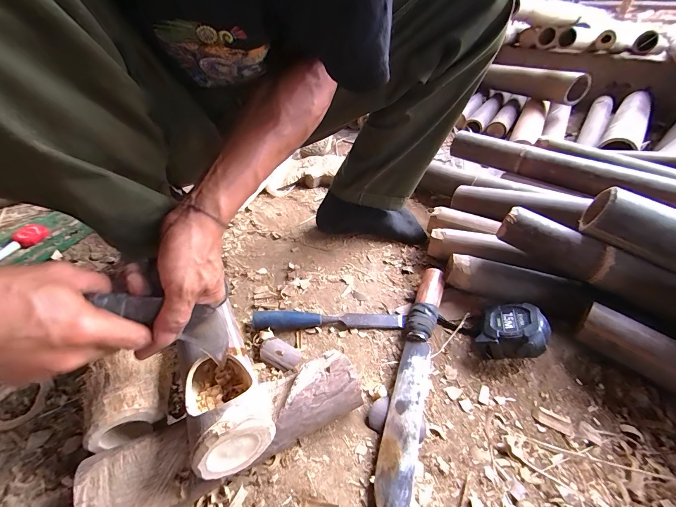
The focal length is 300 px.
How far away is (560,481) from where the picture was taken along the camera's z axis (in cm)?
31.3

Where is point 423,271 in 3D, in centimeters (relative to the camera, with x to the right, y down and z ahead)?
(15.5, 3.3, 53.9)

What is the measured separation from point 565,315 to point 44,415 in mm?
696

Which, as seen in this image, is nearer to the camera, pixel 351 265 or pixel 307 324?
pixel 307 324

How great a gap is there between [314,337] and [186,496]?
21.9 centimetres

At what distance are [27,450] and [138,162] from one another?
0.350m

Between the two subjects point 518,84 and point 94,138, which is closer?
point 94,138

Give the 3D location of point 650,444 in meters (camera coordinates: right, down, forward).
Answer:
(0.354, 0.217, 0.337)

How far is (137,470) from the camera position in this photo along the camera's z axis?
0.271m

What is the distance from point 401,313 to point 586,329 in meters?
0.239

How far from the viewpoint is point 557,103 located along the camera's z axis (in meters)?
0.949

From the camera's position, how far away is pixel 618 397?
0.375m

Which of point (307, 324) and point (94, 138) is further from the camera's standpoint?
point (307, 324)

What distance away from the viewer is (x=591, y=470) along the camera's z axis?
0.321m

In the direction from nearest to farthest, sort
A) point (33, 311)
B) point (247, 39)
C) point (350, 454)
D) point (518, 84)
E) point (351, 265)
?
point (33, 311), point (247, 39), point (350, 454), point (351, 265), point (518, 84)

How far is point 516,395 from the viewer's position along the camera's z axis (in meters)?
0.376

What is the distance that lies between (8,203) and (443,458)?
1.001m

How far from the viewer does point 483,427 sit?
348 mm

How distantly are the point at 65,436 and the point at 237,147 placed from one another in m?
0.381

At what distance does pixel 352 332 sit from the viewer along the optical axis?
1.457ft

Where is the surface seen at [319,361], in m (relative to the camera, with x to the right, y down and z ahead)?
(-0.023, 0.133, 0.366)

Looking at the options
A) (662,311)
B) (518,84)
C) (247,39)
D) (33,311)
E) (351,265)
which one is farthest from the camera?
(518,84)

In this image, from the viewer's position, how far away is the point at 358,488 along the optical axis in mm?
303
